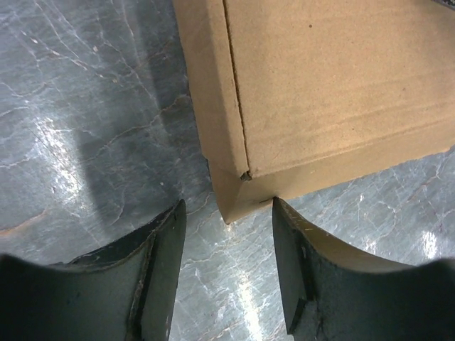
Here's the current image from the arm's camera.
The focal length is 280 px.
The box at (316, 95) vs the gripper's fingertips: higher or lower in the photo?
higher
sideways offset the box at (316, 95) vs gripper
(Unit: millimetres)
36 millimetres to the right
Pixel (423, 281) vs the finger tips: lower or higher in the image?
lower
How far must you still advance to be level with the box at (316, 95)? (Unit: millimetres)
11 millimetres
